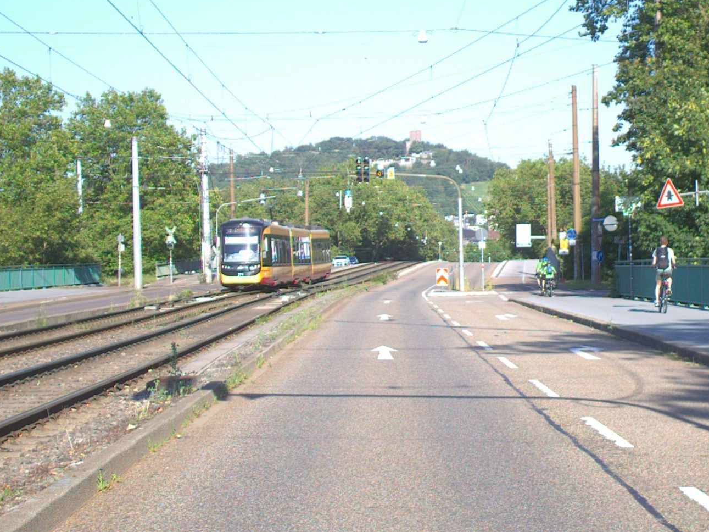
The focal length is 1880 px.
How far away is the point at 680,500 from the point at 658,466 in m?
2.11

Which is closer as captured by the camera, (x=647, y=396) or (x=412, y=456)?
(x=412, y=456)

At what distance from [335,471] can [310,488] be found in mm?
980

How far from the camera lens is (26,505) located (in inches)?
440

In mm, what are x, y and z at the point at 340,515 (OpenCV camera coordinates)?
(-87, 1497, 11365)

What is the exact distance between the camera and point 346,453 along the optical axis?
15.0 meters

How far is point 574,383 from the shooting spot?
79.2ft

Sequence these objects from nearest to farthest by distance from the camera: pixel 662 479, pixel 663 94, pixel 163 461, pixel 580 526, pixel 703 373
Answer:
pixel 580 526
pixel 662 479
pixel 163 461
pixel 703 373
pixel 663 94

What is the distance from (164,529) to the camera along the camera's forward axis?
1070 centimetres

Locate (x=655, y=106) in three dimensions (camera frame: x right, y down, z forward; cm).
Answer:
(1093, -575, 6805)

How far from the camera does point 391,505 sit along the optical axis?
38.6 ft

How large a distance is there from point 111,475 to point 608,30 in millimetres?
66278

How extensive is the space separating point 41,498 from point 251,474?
7.99ft

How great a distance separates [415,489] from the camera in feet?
41.7

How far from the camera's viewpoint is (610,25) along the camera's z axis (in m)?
76.6

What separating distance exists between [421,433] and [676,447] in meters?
2.38

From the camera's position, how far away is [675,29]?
230 ft

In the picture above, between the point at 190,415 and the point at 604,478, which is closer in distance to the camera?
the point at 604,478

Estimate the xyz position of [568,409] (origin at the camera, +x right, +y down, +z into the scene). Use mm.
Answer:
(2275, 1512, 19905)

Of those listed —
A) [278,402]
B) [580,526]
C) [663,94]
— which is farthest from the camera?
[663,94]

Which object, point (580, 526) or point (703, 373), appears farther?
point (703, 373)

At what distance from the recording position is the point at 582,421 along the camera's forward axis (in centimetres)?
1835

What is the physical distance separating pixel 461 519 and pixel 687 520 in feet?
4.50
